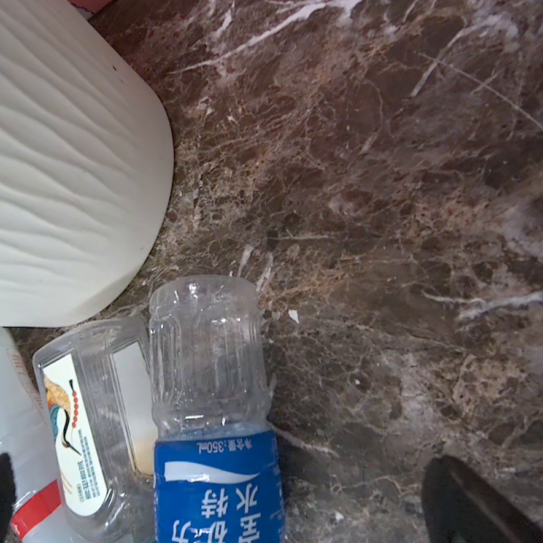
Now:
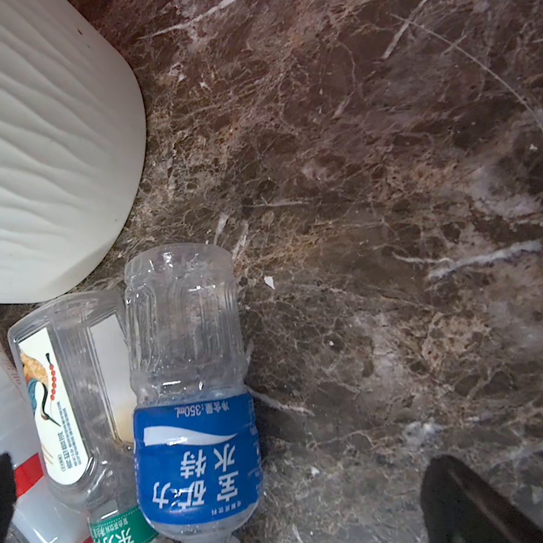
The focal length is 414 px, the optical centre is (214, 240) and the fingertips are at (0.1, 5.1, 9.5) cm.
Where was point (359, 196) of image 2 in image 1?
[386, 231]
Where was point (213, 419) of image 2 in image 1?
[236, 456]
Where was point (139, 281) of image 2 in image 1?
[164, 311]
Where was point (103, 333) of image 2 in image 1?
[125, 361]
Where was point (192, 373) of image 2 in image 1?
[215, 407]
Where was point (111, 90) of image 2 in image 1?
[142, 122]
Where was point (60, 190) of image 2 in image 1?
[89, 218]
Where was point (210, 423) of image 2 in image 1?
[232, 461]
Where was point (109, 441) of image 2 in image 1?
[127, 472]
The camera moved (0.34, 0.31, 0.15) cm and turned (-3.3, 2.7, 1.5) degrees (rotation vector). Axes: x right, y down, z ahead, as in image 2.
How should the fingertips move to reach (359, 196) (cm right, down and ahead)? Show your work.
Same point in image 1: (386, 231)
Lens distortion: small
Corrected for the turn = (386, 231) rotated by (3.3, -2.7, -1.5) degrees = (363, 203)
Shift in y = 203 - 196 = 7 px, too small to triangulate
Estimated depth ≈ 22.9 cm
Right of the camera = (x - centre x) × depth / focal length = (359 - 214) × 22.9 / 414 = 8.0 cm
Down from the camera = (y - centre y) × depth / focal length = (196 - 240) × 22.9 / 414 = -2.4 cm
Offset = (right, down, depth) - fingertips = (8.0, -2.4, 22.9) - (0.1, 5.1, 9.5) = (7.9, -7.5, 13.4) cm
Would the fingertips close on that exact spot? no
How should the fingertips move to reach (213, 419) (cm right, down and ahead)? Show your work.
Same point in image 1: (236, 456)
Lens distortion: small
Corrected for the turn = (236, 456) rotated by (3.3, -2.7, -1.5) degrees = (221, 426)
Shift in x = 221 - 213 = 8 px, too small to triangulate
Estimated depth ≈ 19.0 cm
Right of the camera ≈ -0.1 cm
Down from the camera ≈ 7.7 cm
Offset = (right, down, depth) - fingertips = (-0.1, 7.7, 19.0) - (0.1, 5.1, 9.5) = (-0.2, 2.6, 9.5) cm
Would the fingertips close on that exact spot? no
